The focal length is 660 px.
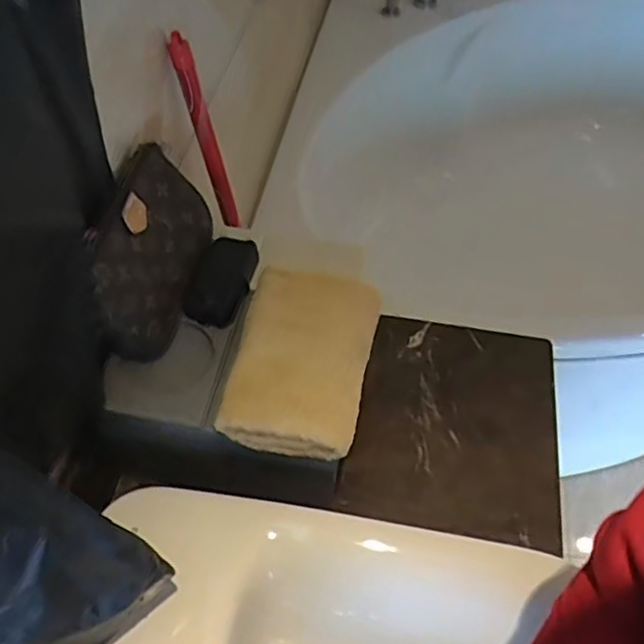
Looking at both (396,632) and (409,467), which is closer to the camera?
(396,632)

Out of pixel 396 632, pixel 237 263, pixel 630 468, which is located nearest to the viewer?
pixel 396 632

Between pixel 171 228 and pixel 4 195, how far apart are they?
0.24 m

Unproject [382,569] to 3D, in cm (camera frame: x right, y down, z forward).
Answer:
(5.2, 21.2, 56.1)

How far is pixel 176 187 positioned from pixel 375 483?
1.225 ft

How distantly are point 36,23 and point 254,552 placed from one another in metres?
0.44

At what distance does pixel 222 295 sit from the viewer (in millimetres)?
656

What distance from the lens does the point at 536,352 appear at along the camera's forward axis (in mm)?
829

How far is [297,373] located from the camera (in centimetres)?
57.0

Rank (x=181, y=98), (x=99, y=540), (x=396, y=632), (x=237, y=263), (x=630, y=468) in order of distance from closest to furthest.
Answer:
(x=99, y=540)
(x=396, y=632)
(x=237, y=263)
(x=181, y=98)
(x=630, y=468)

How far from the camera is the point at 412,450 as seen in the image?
713mm

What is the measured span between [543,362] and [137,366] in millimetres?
490

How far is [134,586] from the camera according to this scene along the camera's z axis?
0.44 m

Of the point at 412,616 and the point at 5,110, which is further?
the point at 412,616

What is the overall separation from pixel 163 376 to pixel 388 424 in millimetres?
258

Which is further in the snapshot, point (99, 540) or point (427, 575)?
point (427, 575)

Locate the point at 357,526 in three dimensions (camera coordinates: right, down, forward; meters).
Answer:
(0.030, 0.176, 0.564)

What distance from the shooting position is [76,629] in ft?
1.41

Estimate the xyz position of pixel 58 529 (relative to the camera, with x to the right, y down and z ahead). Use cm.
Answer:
(-15.3, 12.0, 38.0)

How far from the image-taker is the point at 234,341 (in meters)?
0.62

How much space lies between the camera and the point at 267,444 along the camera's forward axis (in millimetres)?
552

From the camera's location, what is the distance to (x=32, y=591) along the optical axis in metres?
0.39

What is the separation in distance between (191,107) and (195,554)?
20.06 inches
